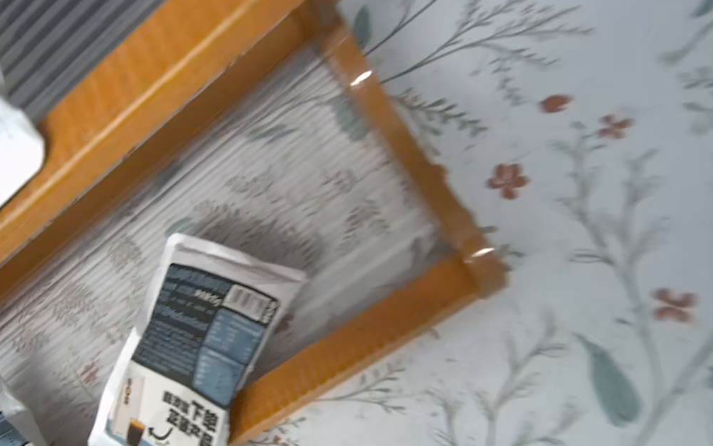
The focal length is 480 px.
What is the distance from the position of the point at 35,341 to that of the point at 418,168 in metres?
0.28

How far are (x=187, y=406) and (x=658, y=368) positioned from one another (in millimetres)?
199

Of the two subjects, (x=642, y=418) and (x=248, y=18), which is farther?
(x=642, y=418)

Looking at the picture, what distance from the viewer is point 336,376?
8.24 inches

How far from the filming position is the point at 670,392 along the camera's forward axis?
0.645ft

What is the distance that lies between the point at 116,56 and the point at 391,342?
147mm

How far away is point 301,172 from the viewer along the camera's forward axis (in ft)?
0.92

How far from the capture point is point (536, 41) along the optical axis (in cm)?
26.5

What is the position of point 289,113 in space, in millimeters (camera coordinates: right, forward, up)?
(-44, 295, 61)

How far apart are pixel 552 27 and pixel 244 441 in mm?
241

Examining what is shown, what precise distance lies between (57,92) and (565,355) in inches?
8.10

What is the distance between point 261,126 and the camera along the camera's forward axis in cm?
29.8

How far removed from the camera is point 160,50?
0.375 feet

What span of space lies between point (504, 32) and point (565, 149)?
0.07 m

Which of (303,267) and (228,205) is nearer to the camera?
(303,267)

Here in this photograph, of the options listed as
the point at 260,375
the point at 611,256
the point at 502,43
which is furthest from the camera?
the point at 502,43

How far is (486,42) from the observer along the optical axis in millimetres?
273

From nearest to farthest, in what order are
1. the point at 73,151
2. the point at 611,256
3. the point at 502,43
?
the point at 73,151 → the point at 611,256 → the point at 502,43

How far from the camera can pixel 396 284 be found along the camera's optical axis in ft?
0.79

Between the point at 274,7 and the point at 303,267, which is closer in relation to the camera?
the point at 274,7

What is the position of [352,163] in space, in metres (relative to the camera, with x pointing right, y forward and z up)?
(-0.005, 0.271, 0.029)

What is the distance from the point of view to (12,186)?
0.361ft

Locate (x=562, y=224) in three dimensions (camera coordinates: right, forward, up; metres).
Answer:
(0.088, 0.230, -0.002)
